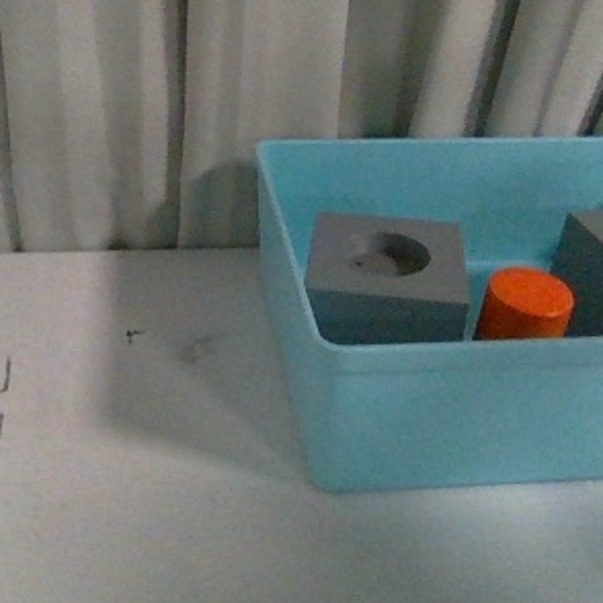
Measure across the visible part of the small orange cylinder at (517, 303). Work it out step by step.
True size ≈ 4.5 cm
Opposite edges: (485, 303), (573, 303)
Size in the image = 573 - 485 = 88 px
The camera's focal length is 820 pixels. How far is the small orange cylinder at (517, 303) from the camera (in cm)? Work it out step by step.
Depth = focal length · true size / size in the image = 820 · 4.5 / 88 = 41.9 cm
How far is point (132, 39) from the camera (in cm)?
53.6
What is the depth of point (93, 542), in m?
0.40
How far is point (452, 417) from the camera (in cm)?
39.3
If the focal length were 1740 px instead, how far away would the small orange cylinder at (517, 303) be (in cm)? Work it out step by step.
Depth = focal length · true size / size in the image = 1740 · 4.5 / 88 = 89.0 cm
